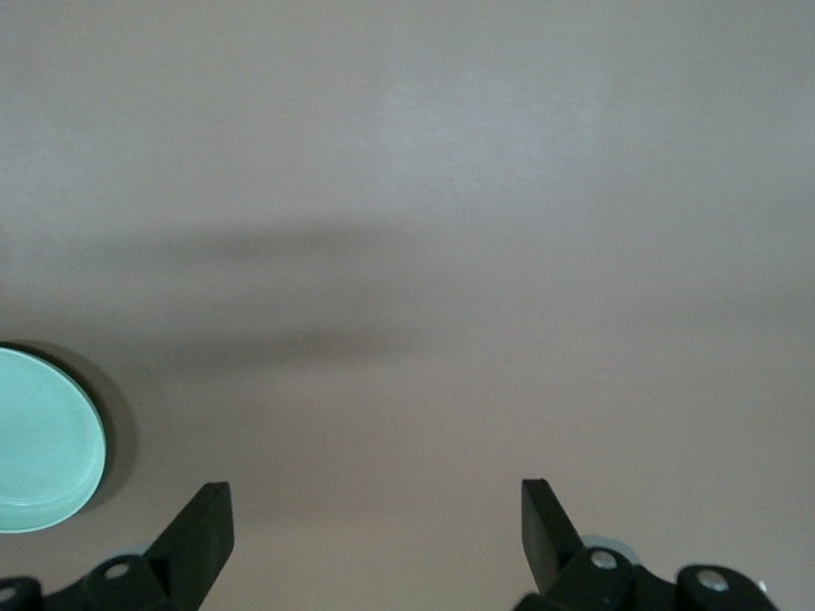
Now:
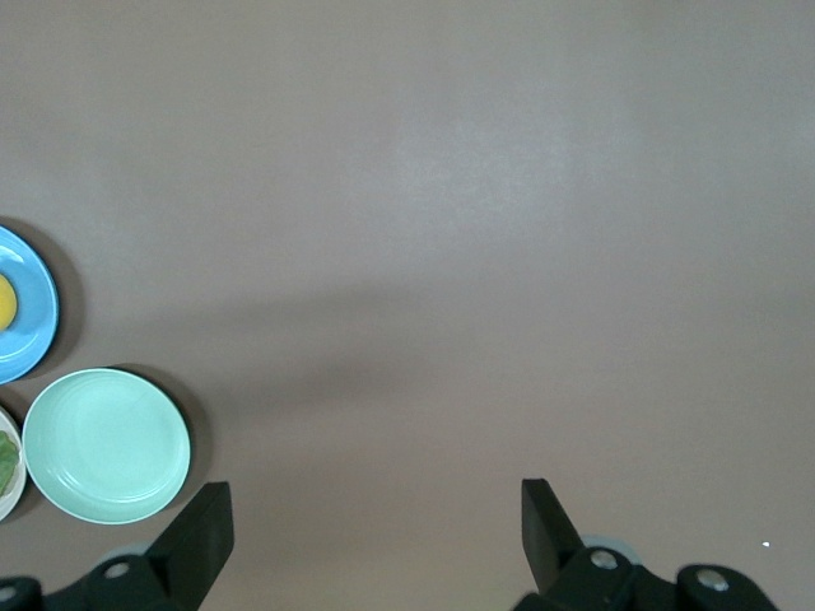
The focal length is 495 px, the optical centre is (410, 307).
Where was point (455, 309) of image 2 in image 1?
[443, 304]
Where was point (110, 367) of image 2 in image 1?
[6, 342]
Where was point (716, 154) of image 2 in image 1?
[781, 140]
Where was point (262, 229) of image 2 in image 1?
[207, 185]
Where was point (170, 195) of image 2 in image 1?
[85, 129]
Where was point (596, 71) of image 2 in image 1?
[651, 17]
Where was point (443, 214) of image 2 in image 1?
[439, 185]
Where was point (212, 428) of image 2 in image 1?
[136, 423]
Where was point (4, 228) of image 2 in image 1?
out of view
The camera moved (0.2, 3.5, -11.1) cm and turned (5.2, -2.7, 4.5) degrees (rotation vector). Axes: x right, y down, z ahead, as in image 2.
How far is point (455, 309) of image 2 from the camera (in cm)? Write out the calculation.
Match in image 1: (443, 304)
Lens distortion: small
With the camera's turn undone = (443, 304) rotated by (-5.2, 2.7, -4.5) degrees = (468, 346)
Shift in y = 346 - 309 = 37 px
Pixels from centre = 346 - 307 = 39 px
Depth = (focal length * move down - pixels from centre * move ahead) / shift = (495 * 3.5 - 39 * (-11.1)) / 37 = (1732.5 - (-432.9)) / 37 = 2165.4 / 37 = 58.5 cm
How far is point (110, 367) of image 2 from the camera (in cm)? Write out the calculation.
Match in image 1: (6, 342)
Lens distortion: small
With the camera's turn undone = (6, 342) rotated by (-5.2, 2.7, -4.5) degrees = (44, 416)
Shift in x = 44 - 110 = -66 px
Pixels from centre = 44 - 410 = -366 px
Depth = (focal length * move right - pixels from centre * move ahead) / shift = (495 * 0.2 - (-366) * (-11.1)) / (-66) = (99 - 4062.6) / (-66) = -3963.6 / (-66) = 60.1 cm
